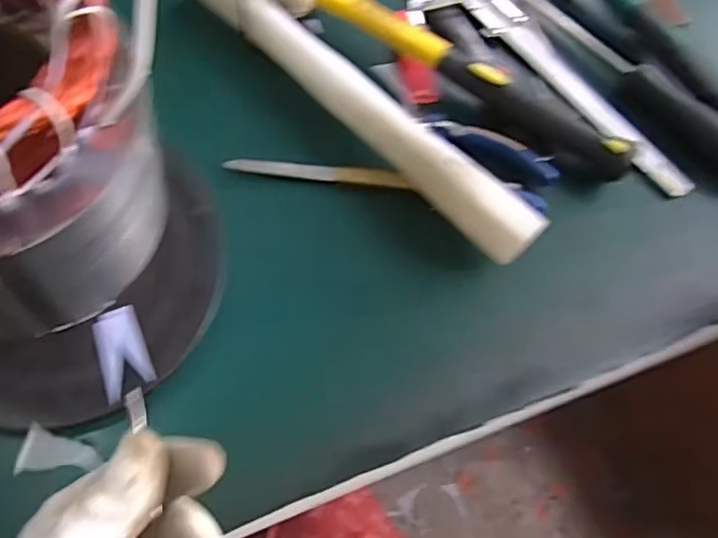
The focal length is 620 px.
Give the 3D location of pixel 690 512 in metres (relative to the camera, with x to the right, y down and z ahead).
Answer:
(0.535, 0.401, 1.169)

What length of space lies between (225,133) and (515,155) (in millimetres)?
191

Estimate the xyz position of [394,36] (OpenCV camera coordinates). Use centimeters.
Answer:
(2.2, -16.3, 43.4)

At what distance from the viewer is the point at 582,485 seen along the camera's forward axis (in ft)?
3.85

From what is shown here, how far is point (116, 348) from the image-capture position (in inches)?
12.74

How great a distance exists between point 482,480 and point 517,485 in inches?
2.21

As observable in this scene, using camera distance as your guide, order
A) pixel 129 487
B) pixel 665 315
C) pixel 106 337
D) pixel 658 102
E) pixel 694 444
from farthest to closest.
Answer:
1. pixel 694 444
2. pixel 658 102
3. pixel 665 315
4. pixel 106 337
5. pixel 129 487

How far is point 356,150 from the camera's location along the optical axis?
1.329ft

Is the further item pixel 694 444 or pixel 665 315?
pixel 694 444

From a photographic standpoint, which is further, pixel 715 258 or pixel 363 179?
pixel 715 258

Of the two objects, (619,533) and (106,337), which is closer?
(106,337)

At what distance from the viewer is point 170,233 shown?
355 mm

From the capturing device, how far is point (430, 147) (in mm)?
383

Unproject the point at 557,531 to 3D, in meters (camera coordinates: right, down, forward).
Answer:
(0.311, 0.426, 1.112)

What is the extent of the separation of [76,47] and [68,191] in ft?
0.19

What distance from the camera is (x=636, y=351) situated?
0.40m

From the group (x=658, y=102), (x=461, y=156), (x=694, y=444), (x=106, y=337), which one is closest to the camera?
(x=106, y=337)

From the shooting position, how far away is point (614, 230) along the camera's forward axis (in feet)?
1.47

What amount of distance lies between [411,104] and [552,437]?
2.900 feet

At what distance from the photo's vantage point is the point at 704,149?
46.0 centimetres

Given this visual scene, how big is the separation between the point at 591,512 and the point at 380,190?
0.96 metres

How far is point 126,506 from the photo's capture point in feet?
0.67

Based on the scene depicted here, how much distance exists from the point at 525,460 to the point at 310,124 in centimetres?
92.8
